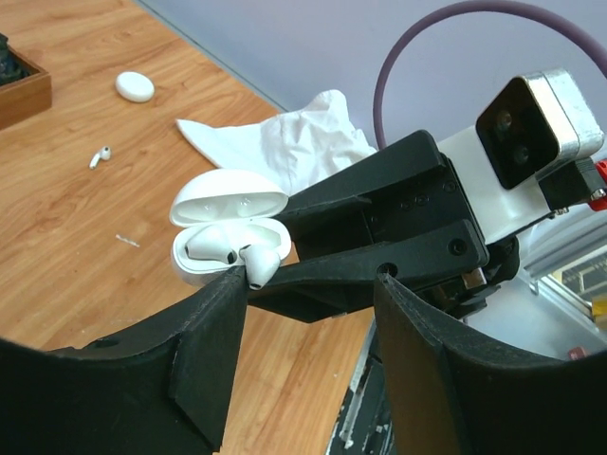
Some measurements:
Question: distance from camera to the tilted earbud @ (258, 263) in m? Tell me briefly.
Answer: Somewhere near 0.141 metres.

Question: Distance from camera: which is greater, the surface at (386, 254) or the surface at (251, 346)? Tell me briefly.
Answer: The more distant is the surface at (251, 346).

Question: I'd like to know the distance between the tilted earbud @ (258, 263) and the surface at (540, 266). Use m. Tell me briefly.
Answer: Roughly 0.769 metres.

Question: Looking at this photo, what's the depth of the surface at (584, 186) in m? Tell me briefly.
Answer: 0.149 metres or so.

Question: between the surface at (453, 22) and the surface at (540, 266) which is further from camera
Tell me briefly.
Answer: Probably the surface at (540, 266).

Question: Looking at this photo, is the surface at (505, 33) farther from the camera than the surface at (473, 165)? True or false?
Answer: true

